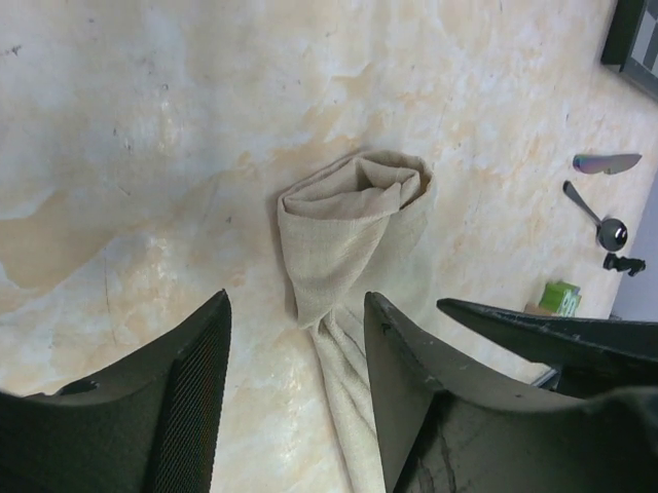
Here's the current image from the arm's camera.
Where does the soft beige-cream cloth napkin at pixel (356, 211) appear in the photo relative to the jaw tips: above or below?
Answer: above
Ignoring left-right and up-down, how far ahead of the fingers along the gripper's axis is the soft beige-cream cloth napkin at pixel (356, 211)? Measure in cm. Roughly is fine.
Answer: 5 centimeters
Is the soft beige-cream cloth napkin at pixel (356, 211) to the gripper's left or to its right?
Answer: right
